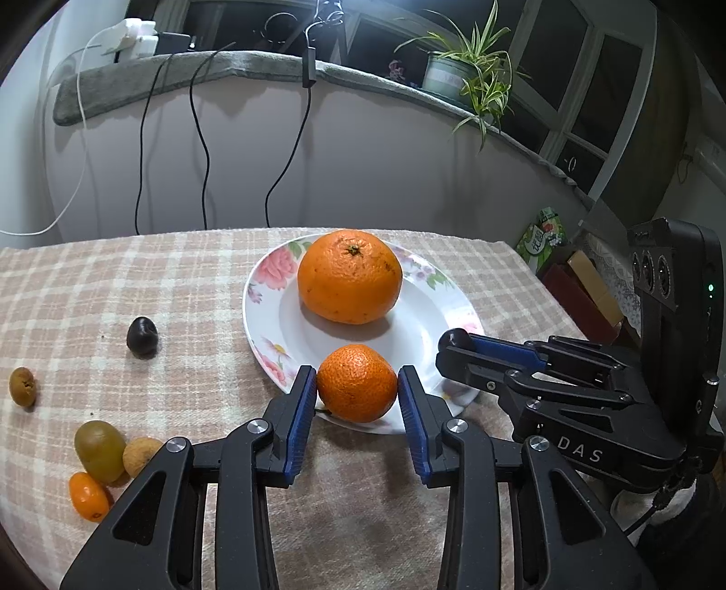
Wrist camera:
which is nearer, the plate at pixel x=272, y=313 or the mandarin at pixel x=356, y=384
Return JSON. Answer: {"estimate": "mandarin"}
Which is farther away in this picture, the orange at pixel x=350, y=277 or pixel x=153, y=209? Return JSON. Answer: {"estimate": "pixel x=153, y=209"}
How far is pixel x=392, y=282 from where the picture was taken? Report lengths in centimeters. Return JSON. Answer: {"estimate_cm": 18.2}
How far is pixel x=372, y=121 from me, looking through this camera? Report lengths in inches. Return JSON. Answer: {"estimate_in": 15.3}
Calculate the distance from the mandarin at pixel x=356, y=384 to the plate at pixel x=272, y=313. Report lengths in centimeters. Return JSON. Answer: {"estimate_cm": 8.8}
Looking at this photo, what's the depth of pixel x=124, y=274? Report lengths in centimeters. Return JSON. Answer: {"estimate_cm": 17.6}
